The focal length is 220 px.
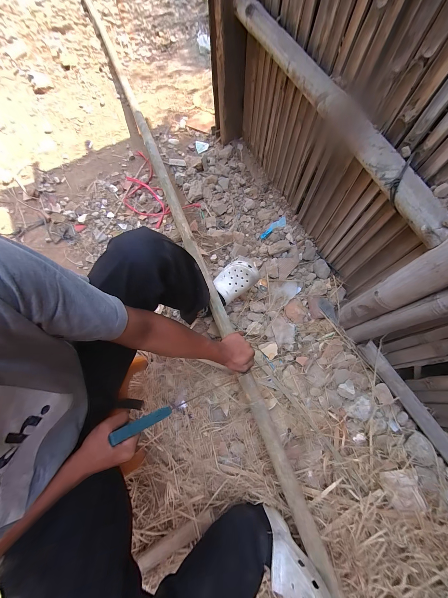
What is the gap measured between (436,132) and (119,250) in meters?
0.606

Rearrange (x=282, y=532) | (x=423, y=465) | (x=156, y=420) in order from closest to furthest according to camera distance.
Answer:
1. (x=156, y=420)
2. (x=282, y=532)
3. (x=423, y=465)

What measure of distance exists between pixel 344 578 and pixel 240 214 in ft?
3.567

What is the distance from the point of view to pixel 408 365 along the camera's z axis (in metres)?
0.606

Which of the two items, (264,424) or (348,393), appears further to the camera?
(348,393)

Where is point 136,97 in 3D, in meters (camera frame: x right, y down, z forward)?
(-0.445, -1.020, 1.105)

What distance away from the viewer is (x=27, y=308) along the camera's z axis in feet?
0.705

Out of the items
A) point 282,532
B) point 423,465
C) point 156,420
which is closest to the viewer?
point 156,420

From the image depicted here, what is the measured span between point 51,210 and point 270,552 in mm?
1324

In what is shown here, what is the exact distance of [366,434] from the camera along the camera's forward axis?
0.632 m

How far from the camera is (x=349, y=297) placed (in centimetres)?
74.6

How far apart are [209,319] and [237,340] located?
212mm

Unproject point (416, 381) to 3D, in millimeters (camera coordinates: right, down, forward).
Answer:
(553, 237, 627)

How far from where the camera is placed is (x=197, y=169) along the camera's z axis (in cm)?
96.4

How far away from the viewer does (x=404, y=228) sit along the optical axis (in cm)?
51.4

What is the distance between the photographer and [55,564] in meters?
0.336

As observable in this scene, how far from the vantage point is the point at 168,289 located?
58.1 cm

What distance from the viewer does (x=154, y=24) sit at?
46.54 inches

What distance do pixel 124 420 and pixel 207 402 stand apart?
35.7cm

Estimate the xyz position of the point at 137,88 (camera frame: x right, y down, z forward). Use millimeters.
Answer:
(-435, -1053, 1093)

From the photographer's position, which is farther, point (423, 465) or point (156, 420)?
point (423, 465)

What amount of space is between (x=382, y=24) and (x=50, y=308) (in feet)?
2.373

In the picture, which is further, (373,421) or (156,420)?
(373,421)
